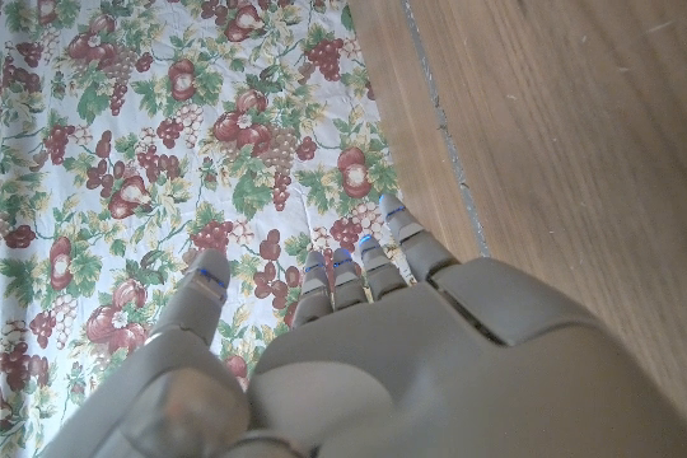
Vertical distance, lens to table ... 122 mm
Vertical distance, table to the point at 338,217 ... 126 mm
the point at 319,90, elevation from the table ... 102 mm
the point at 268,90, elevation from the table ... 203 mm
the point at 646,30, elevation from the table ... 0 mm
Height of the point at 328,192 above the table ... 132 mm
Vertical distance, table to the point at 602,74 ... 0 mm
